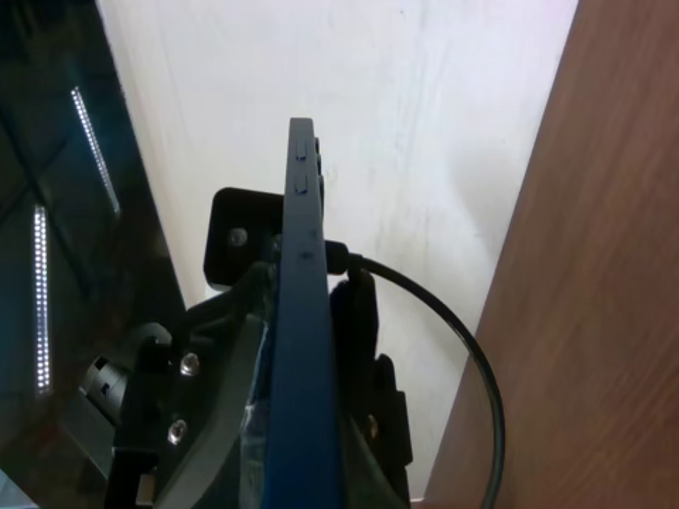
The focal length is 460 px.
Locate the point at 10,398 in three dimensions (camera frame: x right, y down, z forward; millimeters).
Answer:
(-776, 339, 1028)

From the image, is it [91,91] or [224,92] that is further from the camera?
[91,91]

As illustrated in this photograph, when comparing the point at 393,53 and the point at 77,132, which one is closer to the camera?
the point at 393,53

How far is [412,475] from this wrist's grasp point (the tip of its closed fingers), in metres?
0.916

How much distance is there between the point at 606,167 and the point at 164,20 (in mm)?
361

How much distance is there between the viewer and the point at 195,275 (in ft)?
1.727

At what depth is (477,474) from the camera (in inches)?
26.14

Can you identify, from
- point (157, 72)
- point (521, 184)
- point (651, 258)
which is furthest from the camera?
point (521, 184)

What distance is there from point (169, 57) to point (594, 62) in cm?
33.9

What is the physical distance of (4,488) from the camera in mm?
1159

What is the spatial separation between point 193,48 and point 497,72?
0.261m

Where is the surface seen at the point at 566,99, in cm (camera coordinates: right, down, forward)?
(19.5, -13.3, 40.5)

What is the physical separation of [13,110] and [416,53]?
545 millimetres

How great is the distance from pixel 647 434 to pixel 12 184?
32.58 inches

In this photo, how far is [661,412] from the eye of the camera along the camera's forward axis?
0.321 m

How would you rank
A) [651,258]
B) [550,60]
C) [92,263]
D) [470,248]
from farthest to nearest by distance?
[92,263] → [470,248] → [550,60] → [651,258]

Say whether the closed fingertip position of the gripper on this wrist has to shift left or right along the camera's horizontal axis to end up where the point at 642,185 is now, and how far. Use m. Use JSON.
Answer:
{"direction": "right", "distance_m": 0.214}

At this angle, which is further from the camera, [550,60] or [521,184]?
[521,184]

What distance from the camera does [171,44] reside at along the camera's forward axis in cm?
36.4

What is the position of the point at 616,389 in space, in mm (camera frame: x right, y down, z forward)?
(212, 104, 364)

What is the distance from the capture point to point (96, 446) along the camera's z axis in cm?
22.4

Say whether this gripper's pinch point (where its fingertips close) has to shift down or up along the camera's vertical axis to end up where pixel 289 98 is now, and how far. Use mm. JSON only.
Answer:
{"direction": "up", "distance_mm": 173}

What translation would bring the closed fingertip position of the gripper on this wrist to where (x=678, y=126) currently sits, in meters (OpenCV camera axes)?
(0.215, -0.114, 0.200)

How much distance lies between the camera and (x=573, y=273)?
41.1cm

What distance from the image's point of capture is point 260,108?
406 millimetres

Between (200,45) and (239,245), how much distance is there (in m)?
0.249

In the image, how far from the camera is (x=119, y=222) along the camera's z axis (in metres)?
0.702
